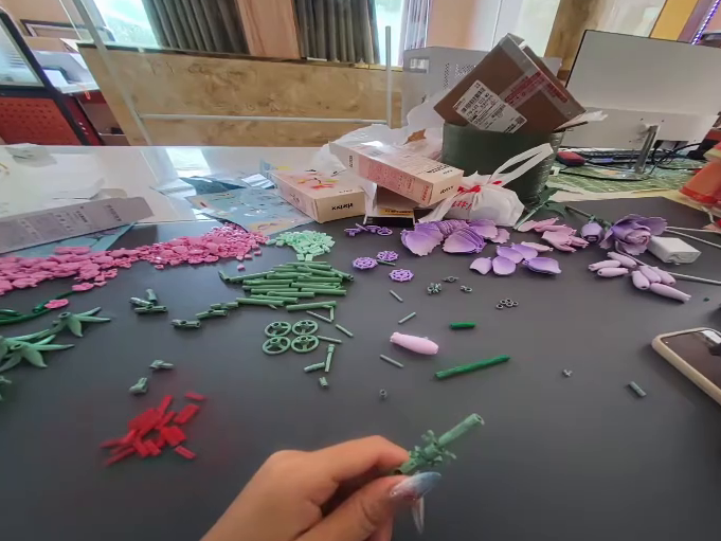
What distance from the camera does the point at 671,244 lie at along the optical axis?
0.42 m

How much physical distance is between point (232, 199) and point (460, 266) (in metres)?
0.47

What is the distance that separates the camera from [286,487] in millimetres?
149

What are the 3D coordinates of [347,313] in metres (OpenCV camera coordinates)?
(-0.011, 0.060, 0.362)

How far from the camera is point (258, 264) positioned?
46.1cm

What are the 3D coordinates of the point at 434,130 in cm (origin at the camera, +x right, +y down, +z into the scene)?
(18.6, -46.3, 79.2)

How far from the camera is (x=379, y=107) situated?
7.030 ft

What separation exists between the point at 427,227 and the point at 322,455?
15.84 inches

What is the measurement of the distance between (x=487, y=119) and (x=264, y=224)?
1.556 feet

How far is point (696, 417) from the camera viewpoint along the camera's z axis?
226 mm

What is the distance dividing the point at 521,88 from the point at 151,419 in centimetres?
72.7

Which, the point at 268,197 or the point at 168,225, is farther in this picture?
the point at 268,197

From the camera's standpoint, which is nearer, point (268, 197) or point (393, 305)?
point (393, 305)

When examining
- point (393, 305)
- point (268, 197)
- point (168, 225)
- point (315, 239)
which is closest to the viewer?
point (393, 305)

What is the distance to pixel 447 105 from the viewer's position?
0.61m

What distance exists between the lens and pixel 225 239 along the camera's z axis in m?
0.51

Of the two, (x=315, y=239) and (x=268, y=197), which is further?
(x=268, y=197)

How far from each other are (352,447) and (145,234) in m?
0.53

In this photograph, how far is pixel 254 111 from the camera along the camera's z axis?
7.533 ft

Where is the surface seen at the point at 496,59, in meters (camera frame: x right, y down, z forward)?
(0.223, -0.465, 0.502)

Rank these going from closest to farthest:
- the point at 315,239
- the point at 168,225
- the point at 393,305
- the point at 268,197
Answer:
the point at 393,305, the point at 315,239, the point at 168,225, the point at 268,197

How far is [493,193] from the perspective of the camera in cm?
53.6

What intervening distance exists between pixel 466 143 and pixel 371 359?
586 mm
